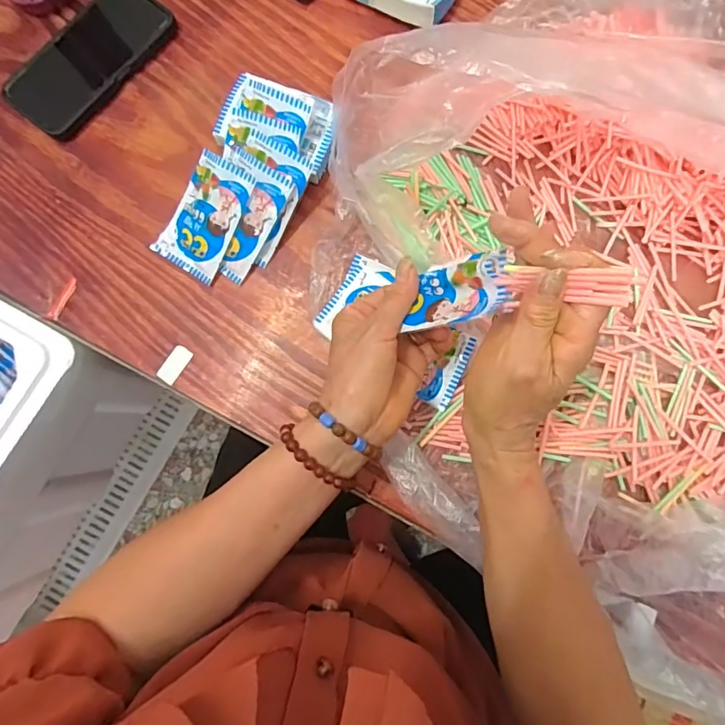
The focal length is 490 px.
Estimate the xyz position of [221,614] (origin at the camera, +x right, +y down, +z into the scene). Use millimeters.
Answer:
(-88, 158, 339)

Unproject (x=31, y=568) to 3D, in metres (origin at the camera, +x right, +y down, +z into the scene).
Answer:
(-0.347, 0.213, 0.570)

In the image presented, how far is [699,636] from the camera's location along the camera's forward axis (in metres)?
0.39

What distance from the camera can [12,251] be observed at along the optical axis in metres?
0.46

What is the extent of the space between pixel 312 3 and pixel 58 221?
32.7 centimetres

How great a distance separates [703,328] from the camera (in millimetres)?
418

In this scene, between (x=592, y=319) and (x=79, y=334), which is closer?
(x=592, y=319)

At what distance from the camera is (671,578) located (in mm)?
358

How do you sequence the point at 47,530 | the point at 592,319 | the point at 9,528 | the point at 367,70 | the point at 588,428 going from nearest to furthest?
the point at 592,319
the point at 367,70
the point at 588,428
the point at 9,528
the point at 47,530

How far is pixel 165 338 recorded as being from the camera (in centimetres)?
44.8

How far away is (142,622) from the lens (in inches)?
12.53

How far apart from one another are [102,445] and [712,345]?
62.3cm

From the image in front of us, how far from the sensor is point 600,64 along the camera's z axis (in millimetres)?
324

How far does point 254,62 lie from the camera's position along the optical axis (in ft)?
1.55

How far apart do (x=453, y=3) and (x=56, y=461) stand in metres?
0.60

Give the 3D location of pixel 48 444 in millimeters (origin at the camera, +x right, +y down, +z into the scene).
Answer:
(-284, 71, 478)

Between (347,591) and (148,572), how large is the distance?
0.17 metres

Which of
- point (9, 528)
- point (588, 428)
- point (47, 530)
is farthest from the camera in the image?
point (47, 530)

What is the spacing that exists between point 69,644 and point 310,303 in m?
0.28

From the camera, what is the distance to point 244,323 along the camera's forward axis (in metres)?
0.45

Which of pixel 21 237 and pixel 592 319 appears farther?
pixel 21 237

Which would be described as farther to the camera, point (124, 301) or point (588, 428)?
point (124, 301)

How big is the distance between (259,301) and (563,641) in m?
0.34
